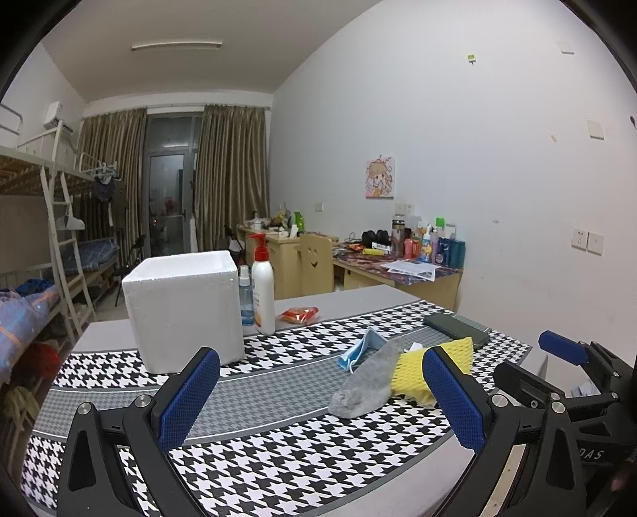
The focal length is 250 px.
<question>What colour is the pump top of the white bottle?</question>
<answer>Red</answer>
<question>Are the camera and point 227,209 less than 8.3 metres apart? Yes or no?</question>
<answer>Yes</answer>
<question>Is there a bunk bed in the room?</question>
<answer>Yes, there is a bunk bed on the left.</answer>
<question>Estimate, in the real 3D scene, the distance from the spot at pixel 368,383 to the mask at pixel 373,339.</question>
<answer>Approximately 0.11 metres</answer>
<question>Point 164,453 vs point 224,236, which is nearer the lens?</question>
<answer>Point 164,453</answer>
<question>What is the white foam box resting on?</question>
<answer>It is on the table with the black-and-white patterned cloth.</answer>
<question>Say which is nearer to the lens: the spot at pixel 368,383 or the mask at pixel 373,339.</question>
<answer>The spot at pixel 368,383</answer>
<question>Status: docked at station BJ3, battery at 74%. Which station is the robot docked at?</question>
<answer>The robot is docked at station BJ3.</answer>
